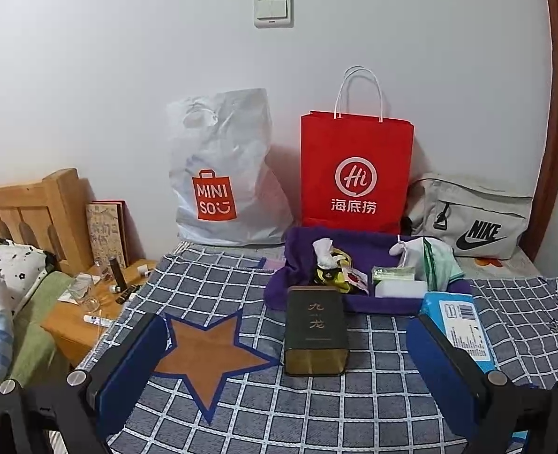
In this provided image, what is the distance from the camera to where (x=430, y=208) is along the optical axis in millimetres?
573

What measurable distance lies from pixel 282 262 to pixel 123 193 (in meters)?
0.553

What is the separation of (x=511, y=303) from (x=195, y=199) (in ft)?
2.191

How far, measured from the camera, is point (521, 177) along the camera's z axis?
0.575 metres

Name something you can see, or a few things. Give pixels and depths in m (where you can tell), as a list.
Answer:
- cluttered bedside stand [89, 311]: 0.628 m
- white Miniso bag [221, 170]: 0.498 m
- red paper bag [354, 170]: 0.549 m
- wooden headboard [28, 213]
- checked cloth [338, 424]: 0.270 m
- dark green box [315, 330]: 0.333 m

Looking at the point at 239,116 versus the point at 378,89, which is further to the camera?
the point at 378,89

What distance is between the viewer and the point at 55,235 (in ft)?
2.645

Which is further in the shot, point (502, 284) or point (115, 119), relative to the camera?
point (115, 119)

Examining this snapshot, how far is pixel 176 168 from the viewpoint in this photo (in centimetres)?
54.3

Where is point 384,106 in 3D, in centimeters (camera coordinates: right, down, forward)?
(23.6, -27.4, 58.1)

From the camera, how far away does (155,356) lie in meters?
0.093

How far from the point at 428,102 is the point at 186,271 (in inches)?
25.08

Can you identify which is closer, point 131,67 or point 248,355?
point 248,355

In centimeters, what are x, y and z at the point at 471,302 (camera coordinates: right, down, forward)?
(29.2, 11.4, 35.7)

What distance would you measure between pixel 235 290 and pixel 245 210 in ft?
0.488

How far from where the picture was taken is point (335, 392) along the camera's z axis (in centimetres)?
31.1

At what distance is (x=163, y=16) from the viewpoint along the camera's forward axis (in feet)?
1.767

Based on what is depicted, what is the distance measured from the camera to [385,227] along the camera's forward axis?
0.591 meters
